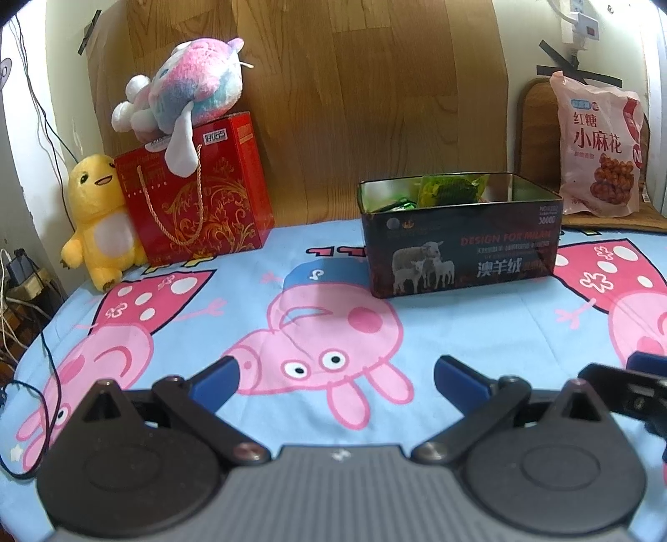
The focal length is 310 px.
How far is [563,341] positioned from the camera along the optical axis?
207 mm

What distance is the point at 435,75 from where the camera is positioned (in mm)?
380

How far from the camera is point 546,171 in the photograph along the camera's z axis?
0.44 m

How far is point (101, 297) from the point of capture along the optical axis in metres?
0.39

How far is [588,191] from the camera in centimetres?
37.0

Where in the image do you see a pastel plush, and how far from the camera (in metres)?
(184,92), 0.295 metres

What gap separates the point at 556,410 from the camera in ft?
0.22

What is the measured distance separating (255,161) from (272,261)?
0.562ft

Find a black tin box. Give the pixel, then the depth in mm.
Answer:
[459,246], 266 mm

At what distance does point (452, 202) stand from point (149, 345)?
38.1 centimetres

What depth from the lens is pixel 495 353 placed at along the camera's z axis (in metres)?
0.22

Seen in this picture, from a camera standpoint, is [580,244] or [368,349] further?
[580,244]

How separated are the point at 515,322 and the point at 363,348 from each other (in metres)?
0.14

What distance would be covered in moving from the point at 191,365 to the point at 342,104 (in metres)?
0.42

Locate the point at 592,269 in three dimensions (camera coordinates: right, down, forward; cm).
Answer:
(29.2, -1.9, 27.4)

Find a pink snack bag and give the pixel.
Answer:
[600, 146]

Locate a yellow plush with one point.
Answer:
[98, 213]

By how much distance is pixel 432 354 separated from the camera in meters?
0.23

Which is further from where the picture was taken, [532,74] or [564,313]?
[532,74]

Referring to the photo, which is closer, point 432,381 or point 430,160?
point 432,381

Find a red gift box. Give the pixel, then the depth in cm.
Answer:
[200,196], 38.7 cm

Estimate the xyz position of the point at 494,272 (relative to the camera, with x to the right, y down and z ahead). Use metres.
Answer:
(0.151, -0.014, 0.280)
